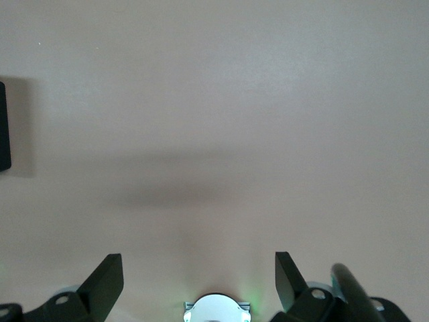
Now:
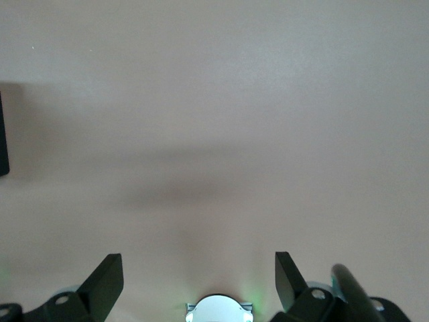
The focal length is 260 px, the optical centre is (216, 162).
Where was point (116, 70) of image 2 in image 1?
[122, 68]
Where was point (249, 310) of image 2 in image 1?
[247, 309]
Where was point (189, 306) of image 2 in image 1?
[187, 305]
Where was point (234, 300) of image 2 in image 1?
[233, 300]
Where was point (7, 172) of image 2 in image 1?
[9, 167]
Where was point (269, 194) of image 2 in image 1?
[270, 194]
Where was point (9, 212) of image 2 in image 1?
[8, 207]
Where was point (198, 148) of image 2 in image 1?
[200, 147]
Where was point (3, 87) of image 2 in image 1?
[8, 82]
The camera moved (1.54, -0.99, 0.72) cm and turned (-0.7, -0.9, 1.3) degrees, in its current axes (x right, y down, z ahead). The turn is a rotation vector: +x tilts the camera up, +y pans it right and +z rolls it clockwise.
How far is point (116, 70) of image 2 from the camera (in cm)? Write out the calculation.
Same point in image 1: (122, 68)
Lens distortion: small
With the camera's turn undone = (122, 68) rotated by (0.7, 0.9, -1.3) degrees = (124, 67)
Shift in x = 124 − 116 = 8 px, too small to triangulate
Estimated depth ≈ 61.0 cm
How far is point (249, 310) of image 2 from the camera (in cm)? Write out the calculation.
Same point in image 1: (247, 309)
Lens distortion: small
With the camera's turn undone = (247, 309) rotated by (0.7, 0.9, -1.3) degrees = (254, 304)
Shift in y = 304 − 310 = -6 px, too small to triangulate
Estimated depth ≈ 72.6 cm
